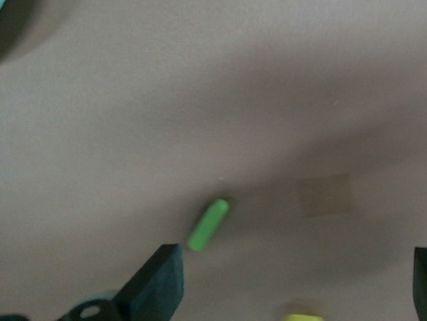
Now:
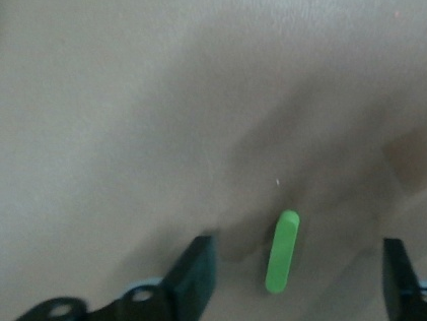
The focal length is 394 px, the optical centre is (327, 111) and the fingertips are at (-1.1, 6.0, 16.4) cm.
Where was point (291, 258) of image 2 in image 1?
[211, 231]
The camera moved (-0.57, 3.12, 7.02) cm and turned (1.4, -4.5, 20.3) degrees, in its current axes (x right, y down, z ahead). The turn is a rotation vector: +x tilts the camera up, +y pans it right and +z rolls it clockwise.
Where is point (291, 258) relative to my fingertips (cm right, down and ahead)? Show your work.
Match in image 1: (211, 231)
Lens distortion: small
Without the rotation = (211, 231) rotated by (-1.4, 4.5, -20.3) degrees = (292, 267)
Disparity in y = 267 − 258 = 9 px, too small to triangulate
Estimated depth ≈ 15.6 cm
Right of the camera = (x − centre x) × depth ÷ focal length = (291 − 327) × 15.6 ÷ 394 = -1.4 cm
Down from the camera = (y − centre y) × depth ÷ focal length = (258 − 111) × 15.6 ÷ 394 = 5.8 cm
Offset = (right, down, depth) − fingertips = (-1.4, 5.8, 15.6) − (-1.1, 6.0, 16.4) = (-0.3, -0.2, -0.8) cm
Between the fingers? yes
